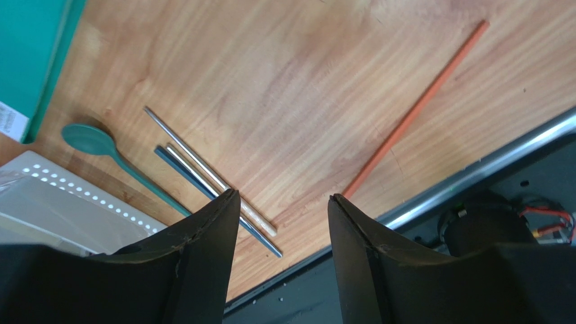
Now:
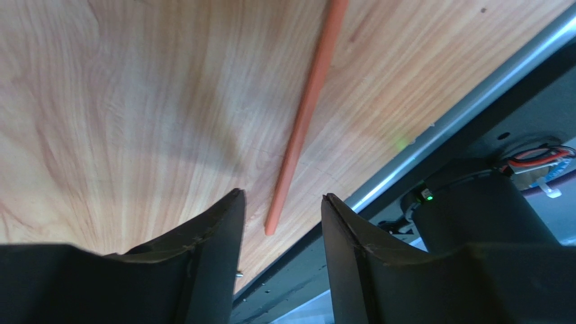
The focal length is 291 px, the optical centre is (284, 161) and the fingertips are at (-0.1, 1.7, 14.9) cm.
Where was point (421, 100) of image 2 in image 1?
[479, 135]
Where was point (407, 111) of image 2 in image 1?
[466, 140]
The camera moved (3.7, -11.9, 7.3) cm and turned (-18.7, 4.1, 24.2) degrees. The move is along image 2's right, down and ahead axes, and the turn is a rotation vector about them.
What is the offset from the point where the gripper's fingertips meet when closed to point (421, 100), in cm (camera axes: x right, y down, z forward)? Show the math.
Same point in image 1: (479, 135)
Lens distortion: small
Corrected for the turn = (479, 135) rotated by (18.7, -4.1, -24.2) degrees = (424, -45)
Disparity in y = -45 - 100 = -145 px
Pixels from centre = -45 - 161 = -206 px
Depth = (focal length · move down - pixels from centre · move ahead) / disparity = (291 · (-11.9) - (-206) · 7.3) / (-145) = (-3462.9 - (-1503.8)) / (-145) = -1959.1 / (-145) = 13.5 cm
Right of the camera = (x - centre x) · depth / focal length = (421 - 284) · 13.5 / 291 = 6.4 cm
Down from the camera = (y - centre y) · depth / focal length = (100 - 161) · 13.5 / 291 = -2.8 cm
Offset = (right, down, depth) - fingertips = (6.4, -2.8, 13.5) - (-0.1, 1.7, 14.9) = (6.5, -4.5, -1.4) cm
Between the fingers? no
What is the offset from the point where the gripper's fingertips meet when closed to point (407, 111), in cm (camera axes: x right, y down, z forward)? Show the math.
Same point in image 1: (466, 140)
Lens distortion: small
Corrected for the turn = (466, 140) rotated by (18.7, -4.1, -24.2) degrees = (412, -34)
Disparity in y = -34 - 111 = -145 px
Pixels from centre = -34 - 161 = -195 px
Depth = (focal length · move down - pixels from centre · move ahead) / disparity = (291 · (-11.9) - (-195) · 7.3) / (-145) = (-3462.9 - (-1423.5)) / (-145) = -2039.4 / (-145) = 14.1 cm
Right of the camera = (x - centre x) · depth / focal length = (407 - 284) · 14.1 / 291 = 6.0 cm
Down from the camera = (y - centre y) · depth / focal length = (111 - 161) · 14.1 / 291 = -2.4 cm
Offset = (right, down, depth) - fingertips = (6.0, -2.4, 14.1) - (-0.1, 1.7, 14.9) = (6.1, -4.1, -0.8) cm
Between the fingers? no
